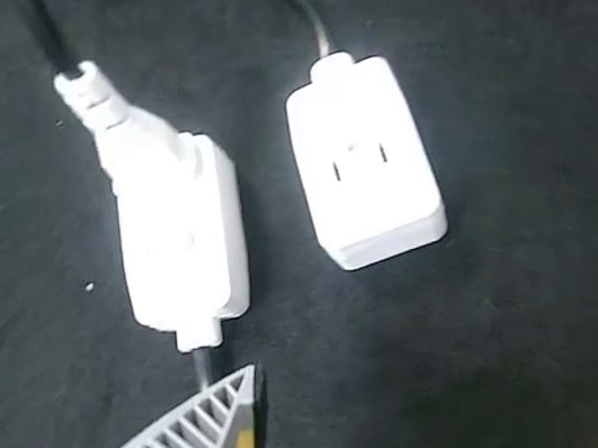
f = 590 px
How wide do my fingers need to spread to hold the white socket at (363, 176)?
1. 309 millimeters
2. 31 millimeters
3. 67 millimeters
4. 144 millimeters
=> 2
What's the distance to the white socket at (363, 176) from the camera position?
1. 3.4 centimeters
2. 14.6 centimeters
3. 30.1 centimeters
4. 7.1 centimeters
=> 2
